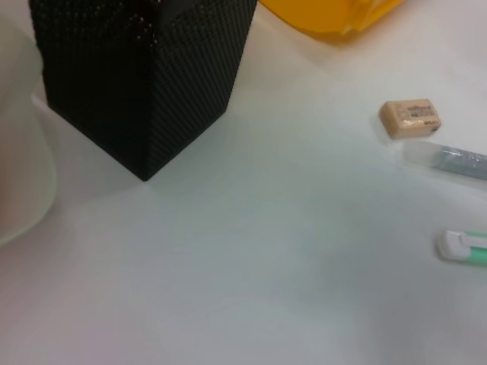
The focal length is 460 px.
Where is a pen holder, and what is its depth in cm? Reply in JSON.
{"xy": [144, 75], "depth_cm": 18.1}
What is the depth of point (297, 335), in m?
0.218
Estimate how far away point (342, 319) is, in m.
0.226
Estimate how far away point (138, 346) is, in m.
0.202
